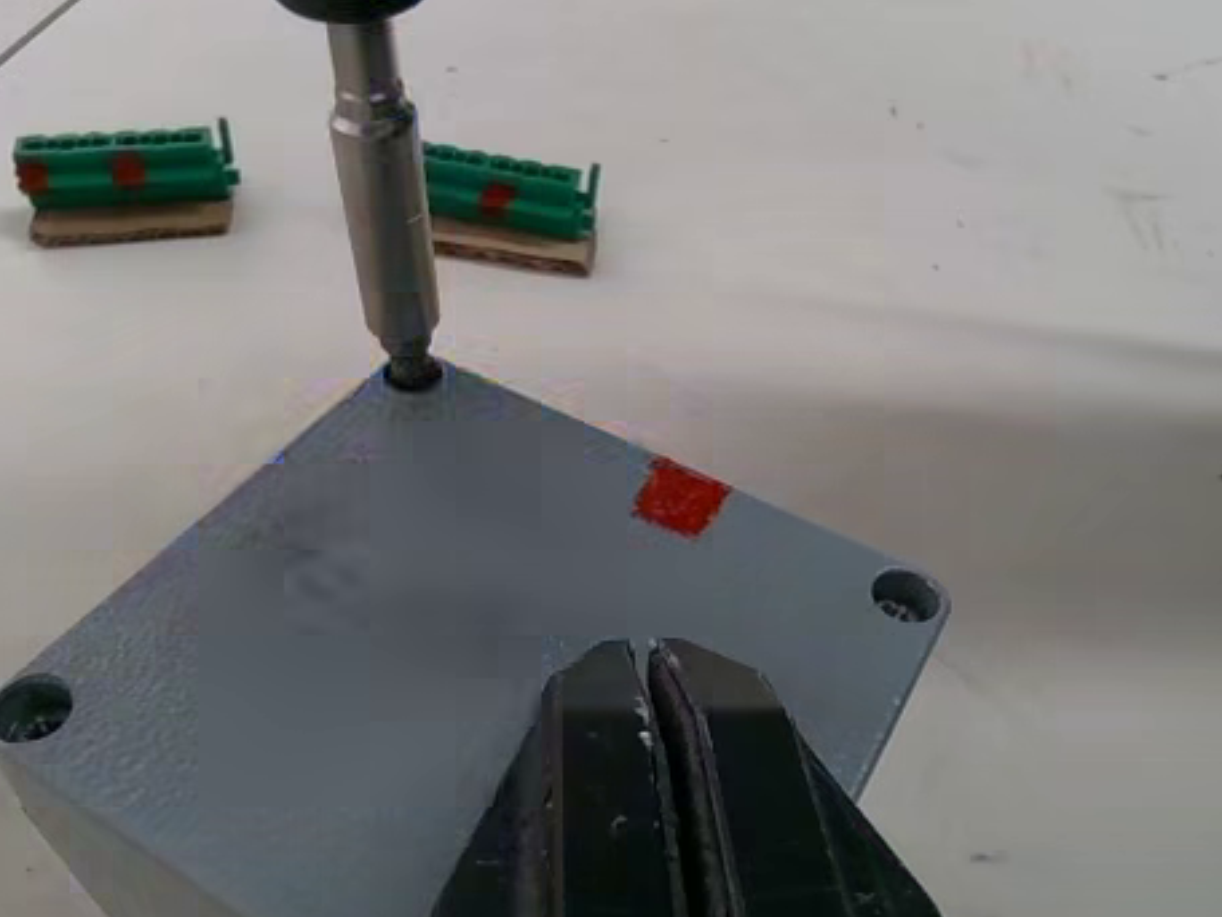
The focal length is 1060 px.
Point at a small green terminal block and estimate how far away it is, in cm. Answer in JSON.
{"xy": [478, 189], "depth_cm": 23.5}
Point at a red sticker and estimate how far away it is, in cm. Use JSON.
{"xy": [682, 500], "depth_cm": 11.9}
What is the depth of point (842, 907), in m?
0.064
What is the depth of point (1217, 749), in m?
0.168
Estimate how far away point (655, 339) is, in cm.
22.4
